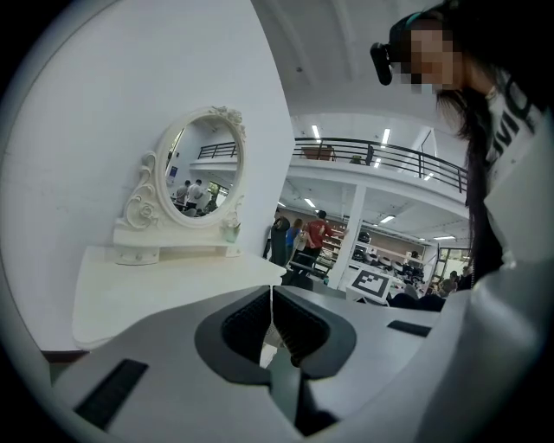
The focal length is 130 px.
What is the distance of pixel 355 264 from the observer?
102.27 inches

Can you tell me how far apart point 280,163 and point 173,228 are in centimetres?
109.6

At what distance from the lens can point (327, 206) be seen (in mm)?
4481

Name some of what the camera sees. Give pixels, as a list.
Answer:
- oval mirror (200, 169)

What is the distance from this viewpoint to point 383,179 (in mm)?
2300

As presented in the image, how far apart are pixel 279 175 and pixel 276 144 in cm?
30.7

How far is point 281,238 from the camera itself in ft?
4.79

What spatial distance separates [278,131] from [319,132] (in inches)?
187.94

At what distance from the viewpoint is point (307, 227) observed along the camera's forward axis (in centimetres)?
281.4

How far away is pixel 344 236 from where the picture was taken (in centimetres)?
258.7

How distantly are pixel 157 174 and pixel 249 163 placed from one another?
57.3 centimetres

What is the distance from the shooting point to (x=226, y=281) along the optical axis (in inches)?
19.76

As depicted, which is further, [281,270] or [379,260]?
[379,260]

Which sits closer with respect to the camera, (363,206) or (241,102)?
(241,102)

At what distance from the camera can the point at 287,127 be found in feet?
3.88

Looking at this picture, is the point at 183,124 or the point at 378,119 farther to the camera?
the point at 378,119

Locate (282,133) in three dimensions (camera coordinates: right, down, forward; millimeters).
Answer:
(70, -857, 1124)

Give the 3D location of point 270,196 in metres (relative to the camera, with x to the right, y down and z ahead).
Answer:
(-0.048, -0.244, 1.248)
